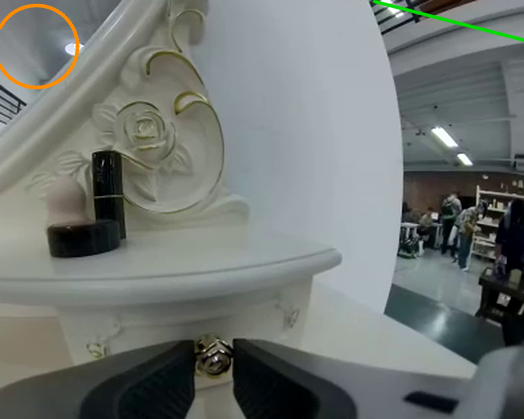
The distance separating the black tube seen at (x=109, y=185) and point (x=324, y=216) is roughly 37cm.
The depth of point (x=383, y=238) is 53cm.
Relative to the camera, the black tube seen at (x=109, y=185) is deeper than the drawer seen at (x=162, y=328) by 4cm.
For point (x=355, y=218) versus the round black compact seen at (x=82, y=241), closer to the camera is the round black compact seen at (x=82, y=241).
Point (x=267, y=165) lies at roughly 33cm from the camera.
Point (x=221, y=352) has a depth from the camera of 9cm.
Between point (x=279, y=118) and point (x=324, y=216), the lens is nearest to point (x=279, y=118).
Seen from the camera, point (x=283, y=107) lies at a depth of 34cm.
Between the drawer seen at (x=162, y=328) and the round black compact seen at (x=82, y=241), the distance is 7cm.
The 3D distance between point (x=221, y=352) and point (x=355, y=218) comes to 44cm.
